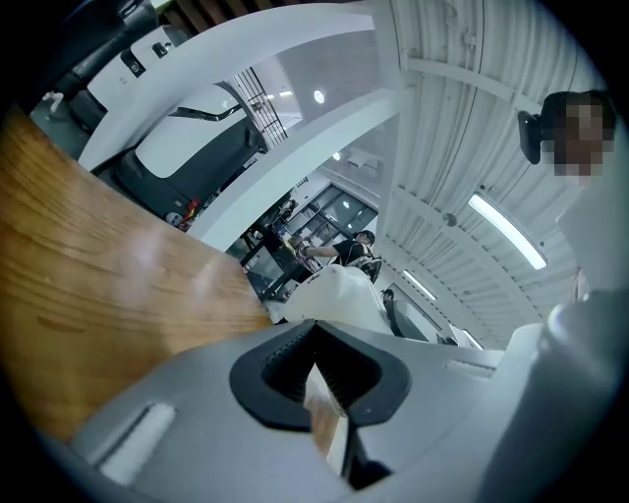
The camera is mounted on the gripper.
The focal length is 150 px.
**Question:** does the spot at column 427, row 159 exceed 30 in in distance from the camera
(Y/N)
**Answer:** Y

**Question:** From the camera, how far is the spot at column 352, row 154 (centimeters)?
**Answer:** About 565.0 cm

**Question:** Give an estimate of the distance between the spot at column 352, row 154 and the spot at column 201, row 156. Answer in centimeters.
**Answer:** About 645.4 cm

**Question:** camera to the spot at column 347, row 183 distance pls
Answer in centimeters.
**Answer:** About 669.0 cm

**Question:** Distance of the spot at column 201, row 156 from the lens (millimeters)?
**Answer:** About 792 mm

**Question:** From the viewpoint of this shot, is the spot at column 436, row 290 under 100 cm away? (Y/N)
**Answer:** N

